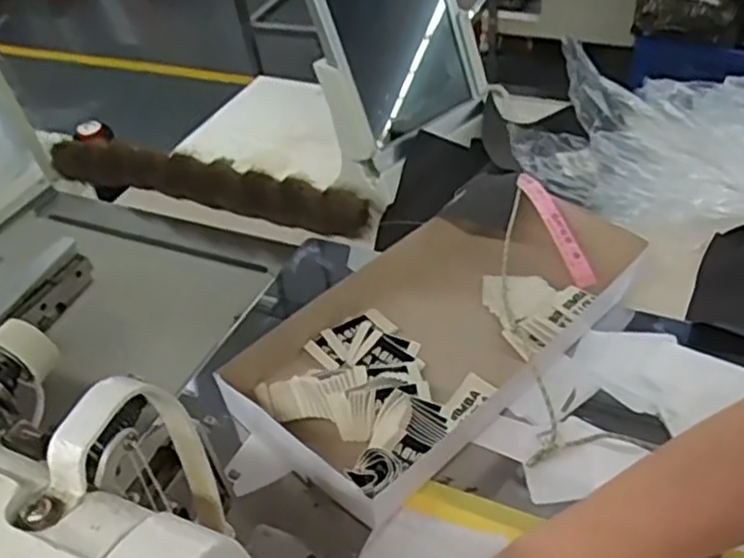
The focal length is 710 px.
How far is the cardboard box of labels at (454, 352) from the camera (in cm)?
53.4
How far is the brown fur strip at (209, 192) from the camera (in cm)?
72.3
